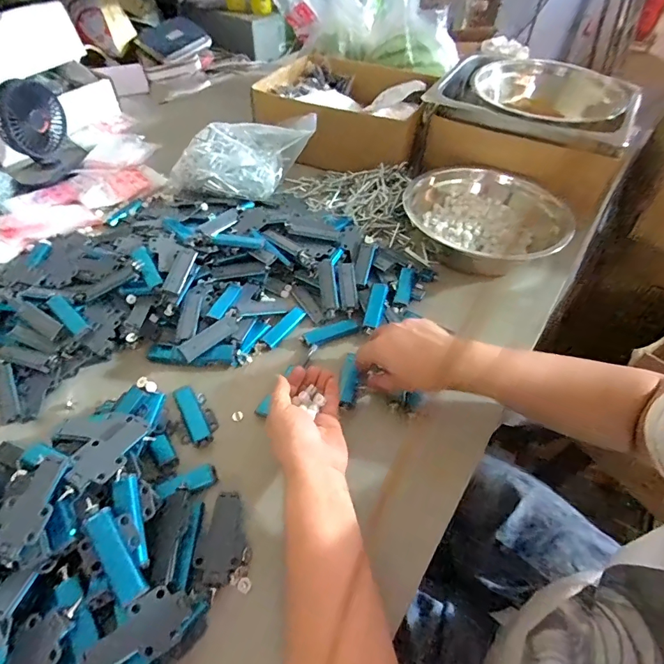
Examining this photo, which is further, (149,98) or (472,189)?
(149,98)

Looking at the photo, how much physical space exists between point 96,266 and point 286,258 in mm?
261

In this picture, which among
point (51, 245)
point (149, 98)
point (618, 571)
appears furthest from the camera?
point (149, 98)

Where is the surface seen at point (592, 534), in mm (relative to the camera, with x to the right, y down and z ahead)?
(334, 260, 530)

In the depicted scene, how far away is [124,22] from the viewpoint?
1079mm

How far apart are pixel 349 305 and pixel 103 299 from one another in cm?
31.9

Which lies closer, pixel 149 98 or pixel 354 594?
pixel 354 594

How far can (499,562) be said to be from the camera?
0.531 meters

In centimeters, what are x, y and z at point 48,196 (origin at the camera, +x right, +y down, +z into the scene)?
(-49.4, -23.7, 72.3)

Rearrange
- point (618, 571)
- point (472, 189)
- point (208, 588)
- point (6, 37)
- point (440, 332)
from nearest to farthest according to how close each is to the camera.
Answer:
1. point (618, 571)
2. point (208, 588)
3. point (440, 332)
4. point (472, 189)
5. point (6, 37)

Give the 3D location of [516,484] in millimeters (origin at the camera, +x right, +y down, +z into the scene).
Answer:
(263, 218, 591)

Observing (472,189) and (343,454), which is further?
(472,189)

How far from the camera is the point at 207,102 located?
3.683 feet

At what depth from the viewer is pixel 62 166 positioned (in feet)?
2.543

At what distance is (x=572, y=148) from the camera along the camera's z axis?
664mm

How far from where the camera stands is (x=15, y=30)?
81.0cm

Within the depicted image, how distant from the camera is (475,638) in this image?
1.554 feet

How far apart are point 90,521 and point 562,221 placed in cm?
74.0

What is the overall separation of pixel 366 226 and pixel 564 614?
56.0 centimetres

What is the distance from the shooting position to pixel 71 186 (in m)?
0.745

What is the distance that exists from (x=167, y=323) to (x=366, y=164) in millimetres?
512

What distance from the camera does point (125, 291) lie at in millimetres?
531

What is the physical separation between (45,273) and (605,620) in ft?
2.364
